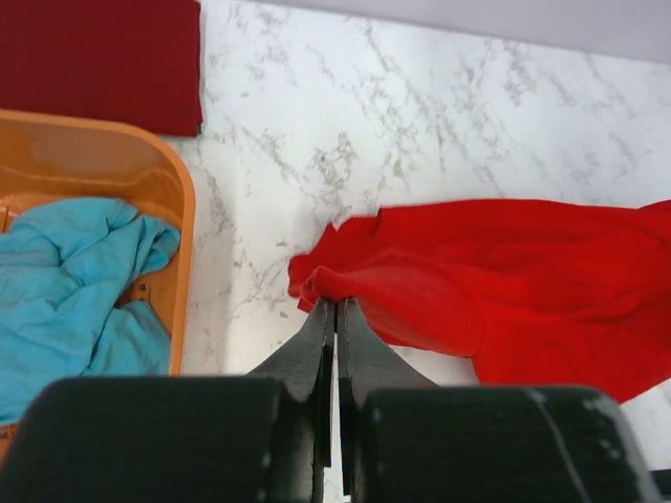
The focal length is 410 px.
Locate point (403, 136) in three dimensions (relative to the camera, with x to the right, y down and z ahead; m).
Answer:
(0.093, -0.177, 0.622)

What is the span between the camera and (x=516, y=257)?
479 millimetres

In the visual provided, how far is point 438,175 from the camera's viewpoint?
2.025 ft

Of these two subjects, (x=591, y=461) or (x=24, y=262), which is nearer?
(x=591, y=461)

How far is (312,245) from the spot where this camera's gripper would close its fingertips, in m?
0.399

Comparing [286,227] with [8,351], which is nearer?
[8,351]

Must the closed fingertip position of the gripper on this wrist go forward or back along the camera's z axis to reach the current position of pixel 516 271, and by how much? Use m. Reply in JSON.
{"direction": "forward", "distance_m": 0.318}

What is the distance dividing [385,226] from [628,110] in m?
0.557

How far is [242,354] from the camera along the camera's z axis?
19.32 inches

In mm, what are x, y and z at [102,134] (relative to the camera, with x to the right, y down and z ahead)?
(-216, -107, 367)

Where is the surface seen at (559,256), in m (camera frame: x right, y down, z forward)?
(0.255, 0.003, 0.478)

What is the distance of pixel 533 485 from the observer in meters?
0.029

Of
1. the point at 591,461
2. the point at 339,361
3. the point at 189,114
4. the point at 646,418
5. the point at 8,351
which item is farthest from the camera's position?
the point at 646,418

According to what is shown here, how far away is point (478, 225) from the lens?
52.7cm

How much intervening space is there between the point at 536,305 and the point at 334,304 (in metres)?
0.404

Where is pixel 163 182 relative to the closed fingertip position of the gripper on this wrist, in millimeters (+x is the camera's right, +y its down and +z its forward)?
(-187, -93, 285)

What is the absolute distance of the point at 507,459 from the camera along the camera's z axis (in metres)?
0.030

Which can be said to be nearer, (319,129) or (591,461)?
(591,461)

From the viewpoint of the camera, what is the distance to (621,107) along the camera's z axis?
738 mm

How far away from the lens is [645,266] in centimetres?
47.3

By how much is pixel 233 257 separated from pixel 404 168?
278mm

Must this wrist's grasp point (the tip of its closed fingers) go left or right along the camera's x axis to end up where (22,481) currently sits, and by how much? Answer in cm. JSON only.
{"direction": "left", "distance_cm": 2.1}

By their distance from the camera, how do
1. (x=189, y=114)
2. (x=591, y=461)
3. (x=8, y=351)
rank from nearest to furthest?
1. (x=591, y=461)
2. (x=8, y=351)
3. (x=189, y=114)

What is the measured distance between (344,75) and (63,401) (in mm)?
663

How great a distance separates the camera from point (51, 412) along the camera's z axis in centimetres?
3.2

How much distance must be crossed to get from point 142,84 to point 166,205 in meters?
0.162

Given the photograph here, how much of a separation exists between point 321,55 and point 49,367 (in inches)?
21.34
